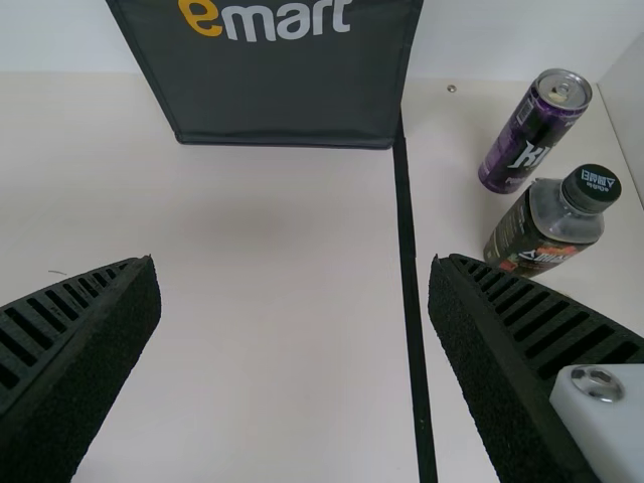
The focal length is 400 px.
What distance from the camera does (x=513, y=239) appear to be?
39.9cm

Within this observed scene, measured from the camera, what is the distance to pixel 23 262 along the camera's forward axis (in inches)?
18.02

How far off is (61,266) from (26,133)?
22.0cm

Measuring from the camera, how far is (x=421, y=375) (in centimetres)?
41.2

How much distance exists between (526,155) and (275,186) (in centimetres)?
29.7

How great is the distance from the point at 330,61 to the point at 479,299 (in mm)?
365

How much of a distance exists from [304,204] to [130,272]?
0.40 m

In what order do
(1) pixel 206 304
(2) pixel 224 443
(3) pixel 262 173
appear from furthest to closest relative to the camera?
1. (3) pixel 262 173
2. (1) pixel 206 304
3. (2) pixel 224 443

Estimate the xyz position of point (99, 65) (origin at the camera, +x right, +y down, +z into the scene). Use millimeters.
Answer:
(-331, -259, 579)

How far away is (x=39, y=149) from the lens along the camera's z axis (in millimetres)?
526

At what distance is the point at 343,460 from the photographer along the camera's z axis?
377mm

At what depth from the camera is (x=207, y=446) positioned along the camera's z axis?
380 millimetres

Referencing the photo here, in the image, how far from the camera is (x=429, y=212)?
49.5cm

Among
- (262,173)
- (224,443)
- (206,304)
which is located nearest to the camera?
(224,443)

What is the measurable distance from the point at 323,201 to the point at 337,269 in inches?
3.62

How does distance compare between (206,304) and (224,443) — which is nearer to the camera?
(224,443)

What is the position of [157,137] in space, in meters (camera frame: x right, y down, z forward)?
(-0.226, -0.142, 0.538)

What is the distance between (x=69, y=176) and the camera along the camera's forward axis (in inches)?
20.03

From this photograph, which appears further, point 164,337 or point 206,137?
point 206,137

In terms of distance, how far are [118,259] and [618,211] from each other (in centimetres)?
62.3

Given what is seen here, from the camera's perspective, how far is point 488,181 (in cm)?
50.0

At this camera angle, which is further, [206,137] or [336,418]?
[206,137]

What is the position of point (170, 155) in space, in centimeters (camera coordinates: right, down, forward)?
(-20.3, -11.4, 52.5)
